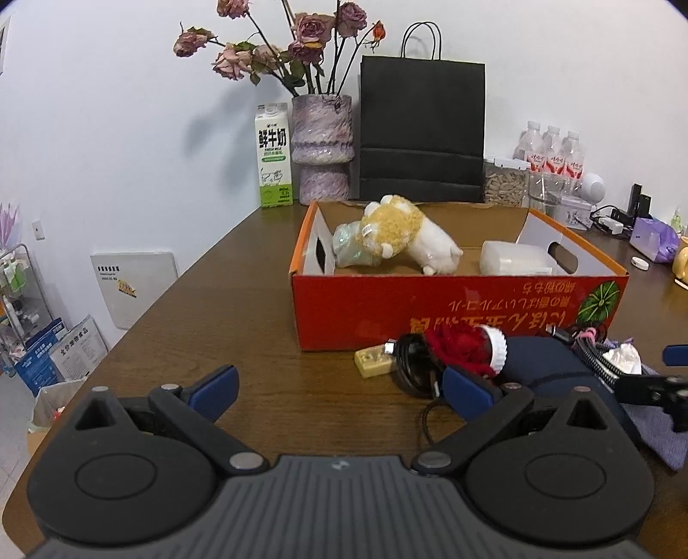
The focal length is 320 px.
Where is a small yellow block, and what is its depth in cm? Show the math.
Location: (373, 362)
Opposite edges: (356, 366), (393, 356)
Apparent size = √((393 - 356)² + (366 - 356)²) = 38 px
Real size ≈ 2.9 cm
Depth = focal length · real size / apparent size = 320 · 2.9 / 38 = 24.4 cm
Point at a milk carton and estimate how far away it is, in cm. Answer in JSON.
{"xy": [273, 157], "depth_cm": 64.6}
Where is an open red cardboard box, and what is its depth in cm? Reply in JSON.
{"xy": [430, 301], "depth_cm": 23.6}
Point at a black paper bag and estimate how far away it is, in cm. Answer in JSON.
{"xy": [422, 129], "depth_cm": 57.6}
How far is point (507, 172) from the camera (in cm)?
58.9
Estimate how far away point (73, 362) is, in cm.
96.9
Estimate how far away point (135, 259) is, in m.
0.93
